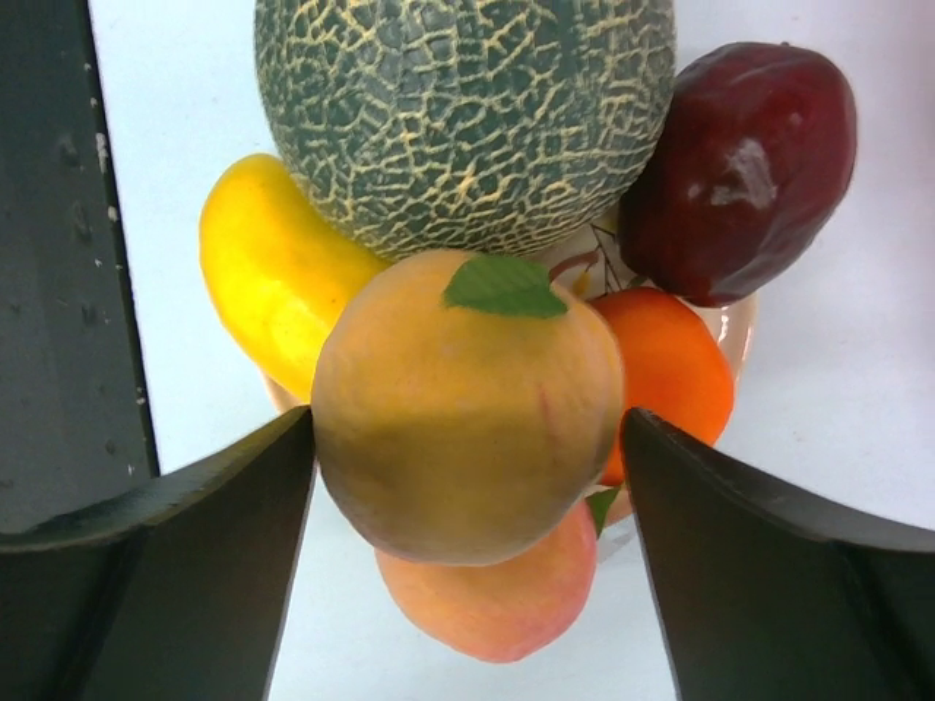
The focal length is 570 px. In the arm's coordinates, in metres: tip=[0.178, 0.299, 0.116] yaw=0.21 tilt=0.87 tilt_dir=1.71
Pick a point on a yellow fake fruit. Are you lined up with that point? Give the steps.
Yellow fake fruit: at (465, 422)
Where the gripper would land if it went straight down: (469, 419)
Gap right in the picture ≈ -0.003 m
Gap up in the picture ≈ 0.003 m
Picture right, in the arm's axes = (cos(yaw), sin(yaw)) = (cos(0.21), sin(0.21)) = (0.978, 0.208)
Picture up, in the arm's axes = (-sin(yaw), cos(yaw)) = (-0.208, 0.978)
Move = gap right × picture right + gap up × picture up = -0.003 × (0.978, 0.208) + 0.003 × (-0.208, 0.978) = (-0.004, 0.002) m
Target = tip + move = (0.178, 0.299) + (-0.004, 0.002) = (0.174, 0.301) m
Length of the move = √((-0.004)² + 0.002²) = 0.004 m
Lined up (within 0.02 m)? 0.004 < 0.02, so yes
